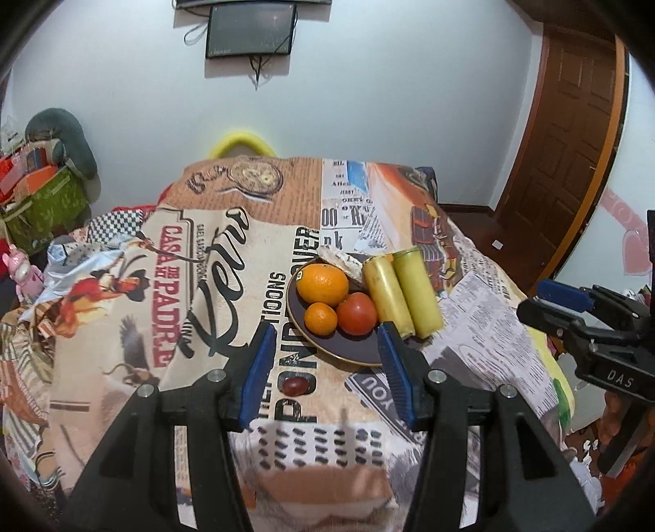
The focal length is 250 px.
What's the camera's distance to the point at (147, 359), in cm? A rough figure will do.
approximately 22 cm
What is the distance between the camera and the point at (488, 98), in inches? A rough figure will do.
approximately 49 in
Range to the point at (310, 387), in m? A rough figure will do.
approximately 0.24 m
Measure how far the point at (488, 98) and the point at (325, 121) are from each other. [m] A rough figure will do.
approximately 1.26 m
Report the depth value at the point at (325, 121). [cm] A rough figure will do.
approximately 119 cm
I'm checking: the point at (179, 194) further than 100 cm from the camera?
no
